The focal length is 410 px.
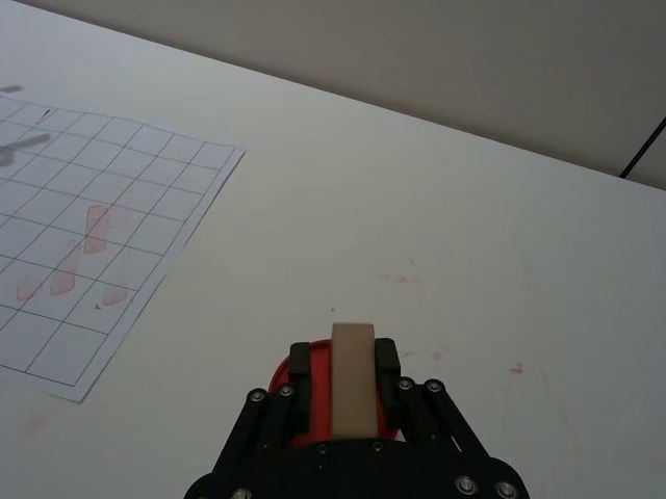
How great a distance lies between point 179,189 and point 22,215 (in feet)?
0.34

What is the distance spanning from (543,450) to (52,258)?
31.7cm

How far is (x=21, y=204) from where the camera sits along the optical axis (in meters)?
0.28

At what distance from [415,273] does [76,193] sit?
0.794ft

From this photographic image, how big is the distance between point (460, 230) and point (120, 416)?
24.5cm

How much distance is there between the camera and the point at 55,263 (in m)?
0.26

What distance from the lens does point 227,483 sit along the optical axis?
0.10 m

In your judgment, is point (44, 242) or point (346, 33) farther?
point (346, 33)

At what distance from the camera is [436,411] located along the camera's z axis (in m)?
0.14

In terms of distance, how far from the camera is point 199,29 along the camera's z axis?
390 millimetres

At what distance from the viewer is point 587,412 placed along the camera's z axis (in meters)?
0.24

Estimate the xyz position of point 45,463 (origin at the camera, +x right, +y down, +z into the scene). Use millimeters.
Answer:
(-145, 107, 202)

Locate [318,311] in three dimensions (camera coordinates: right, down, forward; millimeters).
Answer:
(-10, 39, 256)

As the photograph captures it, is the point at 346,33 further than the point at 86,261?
Yes

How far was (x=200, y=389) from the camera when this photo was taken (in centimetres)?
22.8

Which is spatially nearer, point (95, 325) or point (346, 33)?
point (95, 325)

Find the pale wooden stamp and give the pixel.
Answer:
[353, 378]

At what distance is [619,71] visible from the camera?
30.4 centimetres
